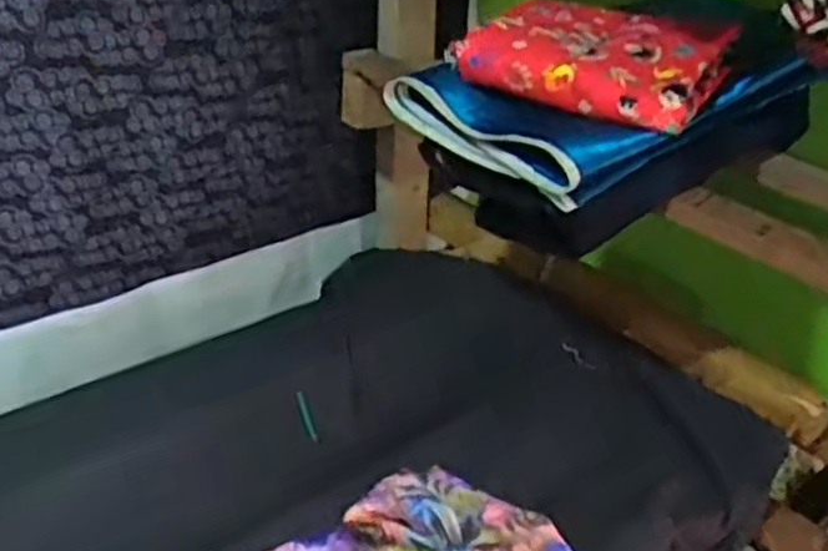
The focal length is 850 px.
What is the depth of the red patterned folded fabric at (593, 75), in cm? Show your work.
Endpoints: (452, 43), (723, 82)
True size: about 24.0 cm
Size in pixels = sqrt((723 - 452)^2 + (82 - 43)^2) = 274 px
Depth = focal length * true size / size in pixels = 850 * 24.0 / 274 = 74.5 cm
